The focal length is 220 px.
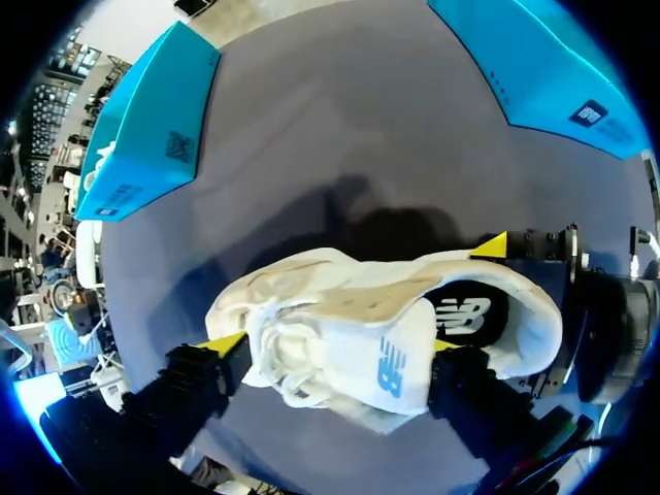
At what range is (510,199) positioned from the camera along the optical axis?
0.156 metres

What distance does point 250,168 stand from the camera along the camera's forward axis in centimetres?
23.2

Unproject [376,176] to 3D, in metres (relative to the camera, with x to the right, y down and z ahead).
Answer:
(0.046, -0.071, 0.194)

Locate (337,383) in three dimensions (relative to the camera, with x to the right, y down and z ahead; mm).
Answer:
(5, 70, 102)

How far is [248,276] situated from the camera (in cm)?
18.2

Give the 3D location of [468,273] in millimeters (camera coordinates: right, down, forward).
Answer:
(77, 12, 102)

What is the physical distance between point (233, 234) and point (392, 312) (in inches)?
8.29

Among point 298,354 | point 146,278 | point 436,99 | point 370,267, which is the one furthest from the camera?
point 146,278

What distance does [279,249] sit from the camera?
0.223 meters

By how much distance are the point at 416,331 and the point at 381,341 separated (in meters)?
0.017

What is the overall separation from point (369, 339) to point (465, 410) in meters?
0.056

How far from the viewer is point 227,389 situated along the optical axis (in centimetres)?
7.4

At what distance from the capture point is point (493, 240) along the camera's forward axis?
0.133 meters

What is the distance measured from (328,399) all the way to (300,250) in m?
0.145

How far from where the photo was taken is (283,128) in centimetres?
21.9

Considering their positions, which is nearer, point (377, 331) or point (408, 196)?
point (377, 331)

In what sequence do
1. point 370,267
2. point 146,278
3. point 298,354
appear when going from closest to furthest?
point 298,354 < point 370,267 < point 146,278

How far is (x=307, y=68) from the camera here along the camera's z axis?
0.688ft

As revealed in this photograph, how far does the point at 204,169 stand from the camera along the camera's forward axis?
0.831ft

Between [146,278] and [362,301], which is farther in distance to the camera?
[146,278]

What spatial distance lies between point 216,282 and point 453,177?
293mm

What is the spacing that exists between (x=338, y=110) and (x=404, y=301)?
0.684 feet

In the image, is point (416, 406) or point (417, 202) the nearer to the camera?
point (416, 406)
